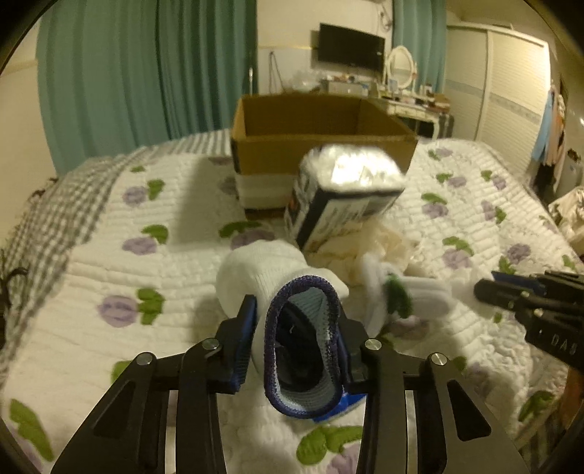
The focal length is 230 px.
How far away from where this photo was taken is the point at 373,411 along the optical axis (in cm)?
4.6

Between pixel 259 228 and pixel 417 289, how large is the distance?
196 mm

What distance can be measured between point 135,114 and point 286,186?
1.52 meters

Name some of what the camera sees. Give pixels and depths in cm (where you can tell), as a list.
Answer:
- open cardboard box (273, 155): 21.8 cm
- cream cloth (369, 241): 19.1 cm
- navy cuff (303, 346)
- dark tissue pack (343, 193): 16.6 cm
- grey checked blanket (62, 204)

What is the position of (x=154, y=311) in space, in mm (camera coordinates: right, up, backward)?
(-130, -63, -182)

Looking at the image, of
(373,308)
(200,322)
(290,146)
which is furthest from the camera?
(290,146)

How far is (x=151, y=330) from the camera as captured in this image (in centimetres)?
16.6

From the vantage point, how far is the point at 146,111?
3.939ft

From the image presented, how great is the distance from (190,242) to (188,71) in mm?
2115

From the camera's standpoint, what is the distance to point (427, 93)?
69.19 inches

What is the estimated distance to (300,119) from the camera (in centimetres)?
35.5

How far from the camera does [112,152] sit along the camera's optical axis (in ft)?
2.78

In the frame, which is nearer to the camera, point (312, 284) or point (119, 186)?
point (312, 284)

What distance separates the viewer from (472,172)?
32.9 centimetres

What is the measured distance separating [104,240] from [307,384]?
304 mm

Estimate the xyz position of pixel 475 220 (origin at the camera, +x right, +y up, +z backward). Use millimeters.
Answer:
(297, 41, -270)

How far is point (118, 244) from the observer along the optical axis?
0.23 meters
